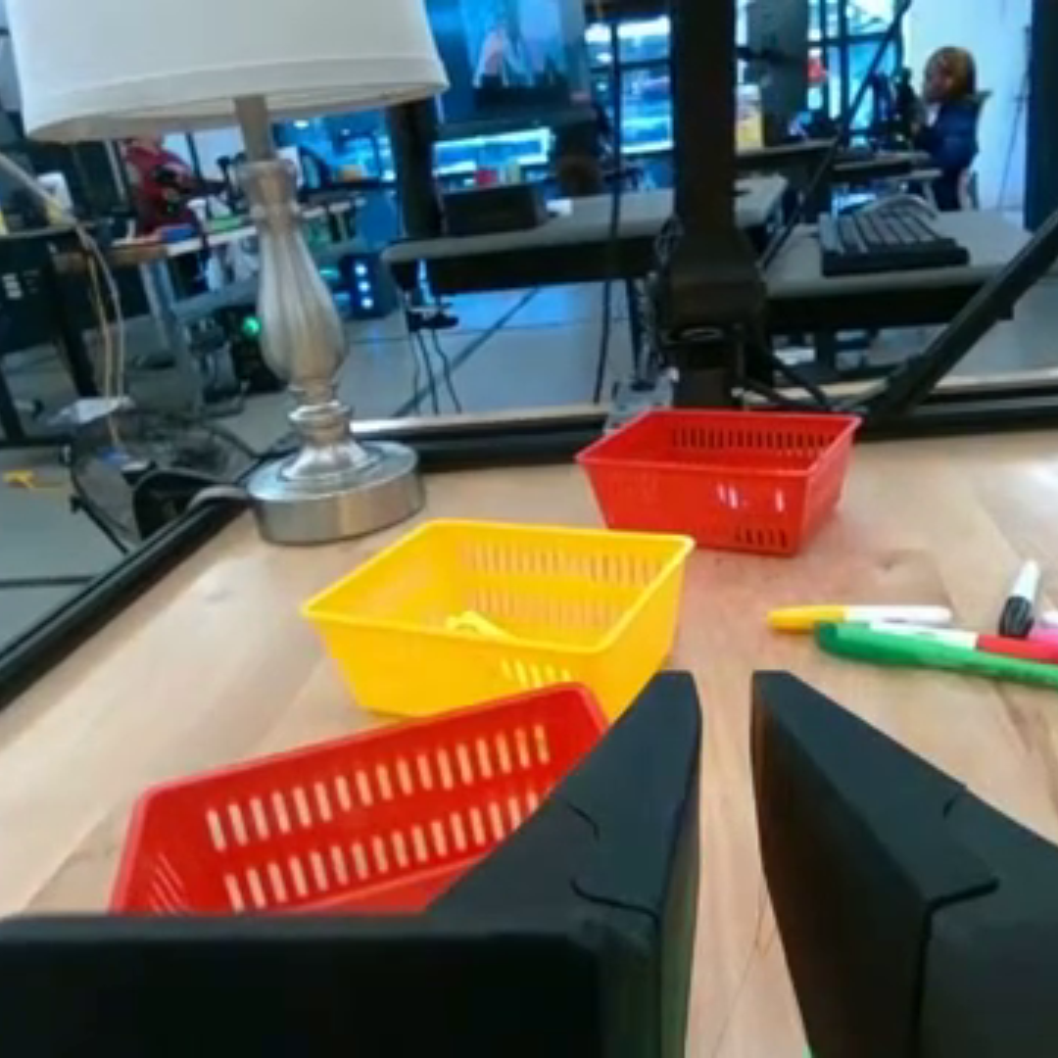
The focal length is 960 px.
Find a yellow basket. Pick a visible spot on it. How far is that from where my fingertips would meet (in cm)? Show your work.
Where the fingertips would meet: pixel (710, 705), depth ≈ 11.0 cm
Yellow basket: pixel (454, 645), depth ≈ 40.1 cm
Forward = object depth - fingertip depth = 40.1 - 11.0 = 29.1 cm
Right of the fingertips ≈ -8.1 cm
Down from the fingertips ≈ 2.6 cm
Straight-line distance = √(forward² + right² + down²) = √(29.1² + (-8.1)² + 2.6²) = 30.3 cm
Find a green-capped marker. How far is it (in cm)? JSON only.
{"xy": [844, 642], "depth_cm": 45.6}
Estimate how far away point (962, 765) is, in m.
0.374
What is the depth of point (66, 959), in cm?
3.6
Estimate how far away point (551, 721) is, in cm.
34.6
